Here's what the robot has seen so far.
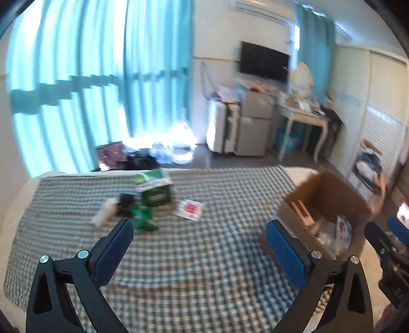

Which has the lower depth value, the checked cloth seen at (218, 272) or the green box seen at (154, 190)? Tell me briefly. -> The checked cloth, I think.
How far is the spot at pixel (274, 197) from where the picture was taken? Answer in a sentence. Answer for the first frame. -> Its depth is about 0.49 metres.
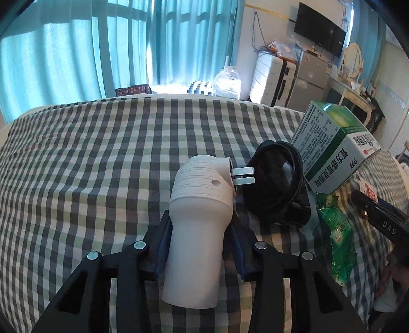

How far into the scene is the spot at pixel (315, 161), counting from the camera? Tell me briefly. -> Estimated at 0.13 metres.
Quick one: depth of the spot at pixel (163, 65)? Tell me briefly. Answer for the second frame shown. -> Maybe 1.47 metres.
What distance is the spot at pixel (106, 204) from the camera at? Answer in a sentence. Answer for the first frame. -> I'd estimate 0.38 metres.
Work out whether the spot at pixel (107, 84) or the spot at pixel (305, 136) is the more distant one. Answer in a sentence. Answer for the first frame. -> The farther one is the spot at pixel (305, 136).
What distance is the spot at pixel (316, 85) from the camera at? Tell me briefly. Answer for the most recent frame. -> Roughly 1.13 metres from the viewpoint.
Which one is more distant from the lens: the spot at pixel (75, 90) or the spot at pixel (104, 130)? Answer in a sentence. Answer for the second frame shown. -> The spot at pixel (75, 90), it's more distant.
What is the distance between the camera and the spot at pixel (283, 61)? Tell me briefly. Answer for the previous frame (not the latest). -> Maybe 1.56 metres.
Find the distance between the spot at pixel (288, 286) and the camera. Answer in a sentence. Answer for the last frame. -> I'd estimate 0.08 metres.
